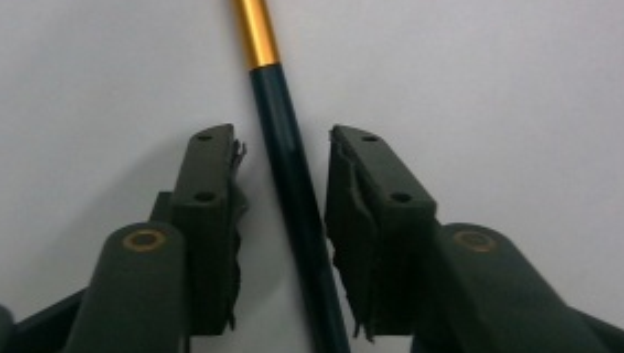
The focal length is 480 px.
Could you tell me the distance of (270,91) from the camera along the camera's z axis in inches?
4.23

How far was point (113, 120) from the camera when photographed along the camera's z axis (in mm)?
102

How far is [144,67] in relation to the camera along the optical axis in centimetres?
10.4

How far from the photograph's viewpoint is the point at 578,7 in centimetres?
13.3

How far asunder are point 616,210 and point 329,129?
8.1 centimetres

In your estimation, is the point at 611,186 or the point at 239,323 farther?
the point at 611,186

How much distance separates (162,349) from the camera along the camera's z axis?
5.1cm

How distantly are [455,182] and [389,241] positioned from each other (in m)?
0.052

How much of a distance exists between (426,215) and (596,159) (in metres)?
0.080

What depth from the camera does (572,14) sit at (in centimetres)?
13.3

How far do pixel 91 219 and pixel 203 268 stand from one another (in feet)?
0.137

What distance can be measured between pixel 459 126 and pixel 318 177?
1.49 inches

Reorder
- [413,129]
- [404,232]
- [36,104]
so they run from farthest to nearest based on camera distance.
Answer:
[413,129] → [36,104] → [404,232]

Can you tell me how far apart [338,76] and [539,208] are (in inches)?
2.45

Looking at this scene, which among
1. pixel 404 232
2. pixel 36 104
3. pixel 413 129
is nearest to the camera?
pixel 404 232

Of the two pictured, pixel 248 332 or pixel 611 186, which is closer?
pixel 248 332

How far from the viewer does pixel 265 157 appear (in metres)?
0.111

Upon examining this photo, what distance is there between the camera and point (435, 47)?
123mm

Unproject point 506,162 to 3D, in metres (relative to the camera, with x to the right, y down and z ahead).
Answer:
(0.048, -0.004, 0.127)

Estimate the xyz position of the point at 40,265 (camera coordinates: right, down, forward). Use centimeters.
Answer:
(-5.9, 2.0, 9.7)

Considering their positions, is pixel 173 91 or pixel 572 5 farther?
pixel 572 5

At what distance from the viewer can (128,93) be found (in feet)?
0.338

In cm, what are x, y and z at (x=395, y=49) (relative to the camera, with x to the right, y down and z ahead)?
(2.0, -3.1, 12.0)
